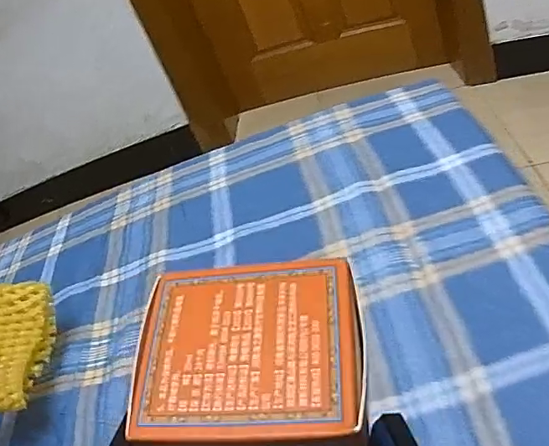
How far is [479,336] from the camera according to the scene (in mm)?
211

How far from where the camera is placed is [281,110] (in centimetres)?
176.4

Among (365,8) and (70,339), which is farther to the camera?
(365,8)

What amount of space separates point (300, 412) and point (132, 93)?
1.605m

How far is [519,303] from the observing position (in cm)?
21.5

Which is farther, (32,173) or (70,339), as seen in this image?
(32,173)

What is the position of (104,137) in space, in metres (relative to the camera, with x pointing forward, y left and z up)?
(1.659, 0.568, 0.298)

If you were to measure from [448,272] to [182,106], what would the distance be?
1.456 metres

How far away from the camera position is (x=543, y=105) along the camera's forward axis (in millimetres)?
1328

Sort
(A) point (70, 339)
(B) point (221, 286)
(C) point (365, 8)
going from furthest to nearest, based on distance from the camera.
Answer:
(C) point (365, 8) > (A) point (70, 339) > (B) point (221, 286)

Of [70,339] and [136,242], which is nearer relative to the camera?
[70,339]

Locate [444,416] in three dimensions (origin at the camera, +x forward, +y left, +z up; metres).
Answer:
(0.188, -0.069, -0.076)

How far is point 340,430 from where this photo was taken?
0.281 ft

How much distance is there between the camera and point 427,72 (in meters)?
1.675

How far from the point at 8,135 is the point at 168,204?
1524mm

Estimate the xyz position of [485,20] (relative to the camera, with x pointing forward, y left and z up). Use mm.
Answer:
(1373, -627, 624)

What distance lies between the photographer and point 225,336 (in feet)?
0.345

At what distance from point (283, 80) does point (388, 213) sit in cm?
155.7

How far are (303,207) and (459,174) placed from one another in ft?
0.326

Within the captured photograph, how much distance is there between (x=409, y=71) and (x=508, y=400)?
1.683 m

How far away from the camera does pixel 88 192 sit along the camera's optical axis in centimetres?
178.6

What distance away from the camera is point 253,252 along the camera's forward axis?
308 millimetres

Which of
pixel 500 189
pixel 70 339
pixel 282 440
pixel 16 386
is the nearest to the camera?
pixel 282 440
